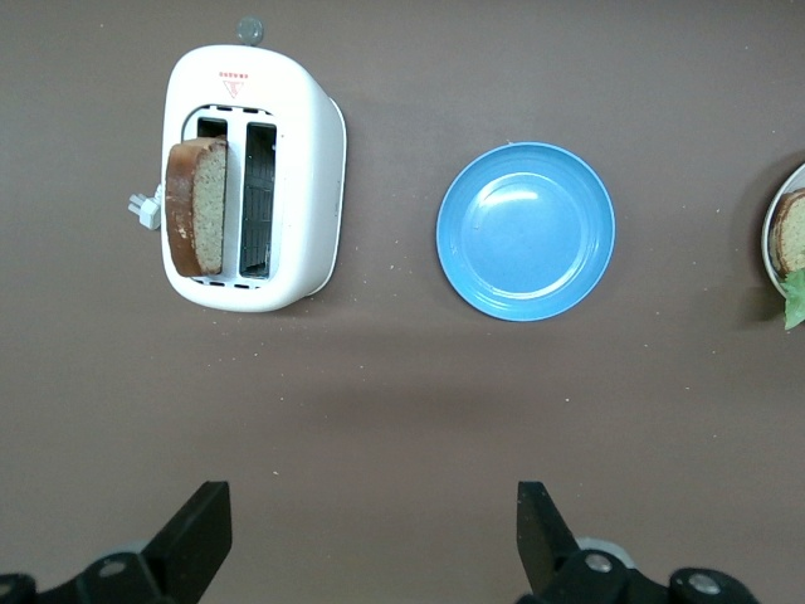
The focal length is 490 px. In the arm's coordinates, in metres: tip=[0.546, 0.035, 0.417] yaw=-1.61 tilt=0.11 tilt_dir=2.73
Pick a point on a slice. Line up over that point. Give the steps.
Slice: at (196, 162)
Going straight down, the gripper lands at: (412, 291)
Offset right in the picture ≈ -0.145 m
Offset up in the picture ≈ 0.131 m
Picture right, in the arm's axes = (cos(yaw), sin(yaw)) = (cos(-1.61), sin(-1.61)) = (-0.039, -0.999)
Picture up, in the arm's axes = (-sin(yaw), cos(yaw)) = (0.999, -0.039)
Move = offset right · picture right + offset up · picture up = -0.145 · (-0.039, -0.999) + 0.131 · (0.999, -0.039) = (0.137, 0.140) m
Target = tip + move = (0.546, 0.035) + (0.137, 0.140) = (0.683, 0.175) m
Distance to move = √(0.137² + 0.140²) = 0.196 m
Lined up to begin with (within 0.02 m)? 0.196 ≥ 0.02, so no
